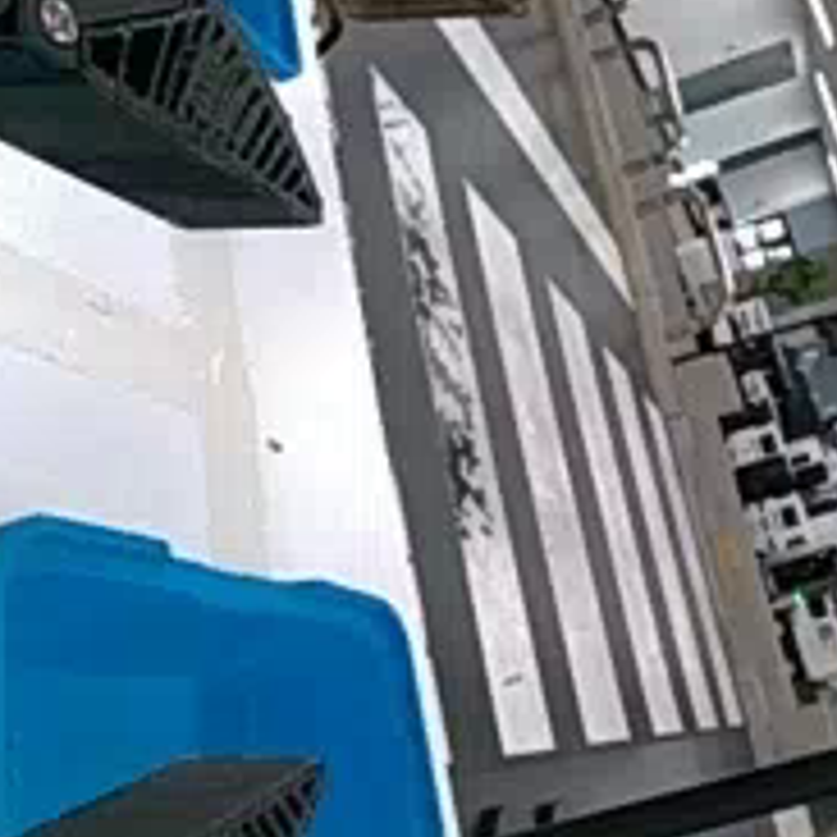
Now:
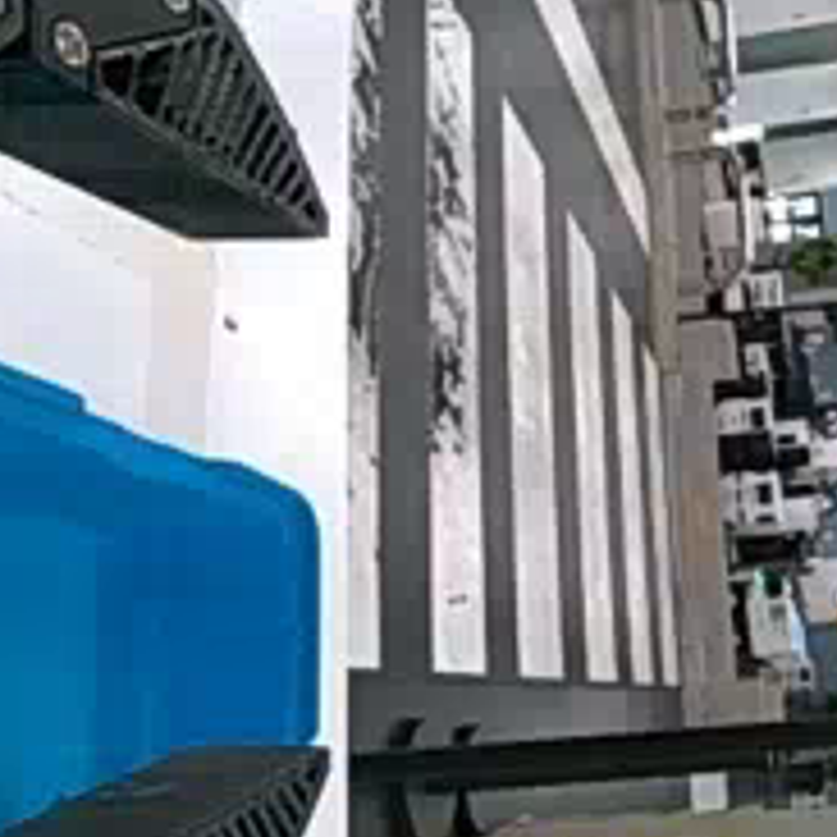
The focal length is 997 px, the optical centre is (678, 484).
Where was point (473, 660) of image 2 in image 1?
[540, 738]
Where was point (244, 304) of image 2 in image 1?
[283, 421]
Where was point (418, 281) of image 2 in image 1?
[418, 373]
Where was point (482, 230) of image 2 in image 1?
[469, 312]
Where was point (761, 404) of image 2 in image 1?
[769, 430]
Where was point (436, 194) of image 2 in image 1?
[419, 286]
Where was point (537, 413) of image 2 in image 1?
[555, 481]
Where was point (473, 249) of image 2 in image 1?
[464, 332]
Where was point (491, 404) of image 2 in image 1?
[510, 481]
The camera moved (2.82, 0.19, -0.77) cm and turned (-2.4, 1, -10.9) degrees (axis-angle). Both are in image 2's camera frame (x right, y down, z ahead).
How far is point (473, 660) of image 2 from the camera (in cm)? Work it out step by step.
Same point in image 1: (540, 738)
Lens distortion: small
Corrected for the turn = (540, 738) rotated by (2.4, -1, 10.9) degrees = (482, 663)
Disparity in x = 482 − 473 = 9 px, too small to triangulate
Estimated depth ≈ 299.7 cm
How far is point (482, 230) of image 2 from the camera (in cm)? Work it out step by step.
Same point in image 1: (469, 312)
Lens distortion: small
Corrected for the turn = (469, 312) rotated by (2.4, -1, 10.9) degrees = (490, 230)
Disparity in x = 490 − 482 = 8 px, too small to triangulate
Estimated depth ≈ 348.2 cm
